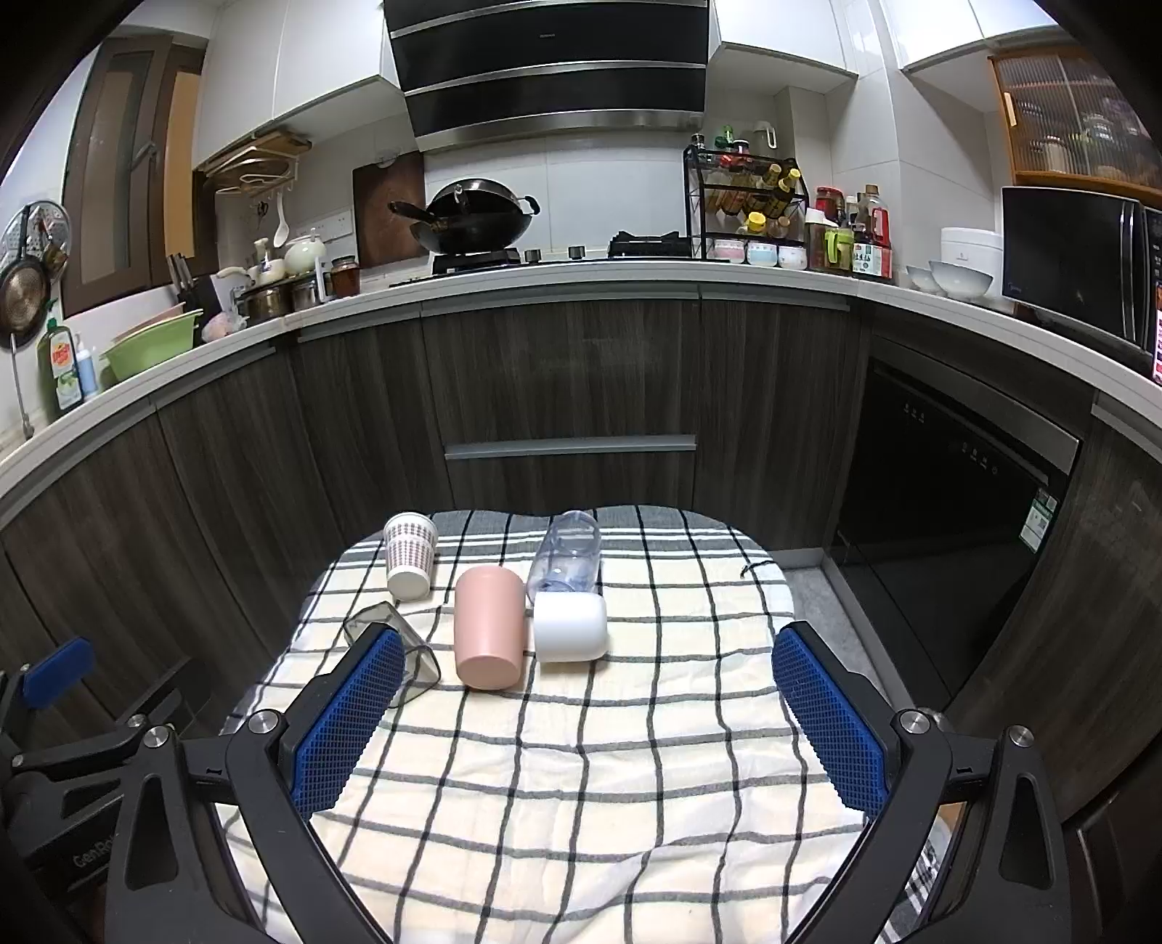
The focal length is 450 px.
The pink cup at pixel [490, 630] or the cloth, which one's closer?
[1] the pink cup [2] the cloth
[2]
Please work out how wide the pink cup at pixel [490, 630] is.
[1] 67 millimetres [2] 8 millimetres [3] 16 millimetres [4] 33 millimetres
[1]
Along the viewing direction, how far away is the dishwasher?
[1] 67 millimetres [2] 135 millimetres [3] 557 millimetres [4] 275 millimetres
[3]
